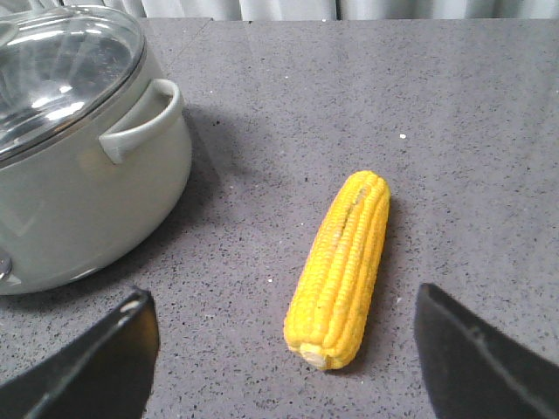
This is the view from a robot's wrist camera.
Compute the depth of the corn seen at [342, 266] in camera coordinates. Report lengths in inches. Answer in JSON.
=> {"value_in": 11}
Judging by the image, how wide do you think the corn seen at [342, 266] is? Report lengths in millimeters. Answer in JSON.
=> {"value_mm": 48}
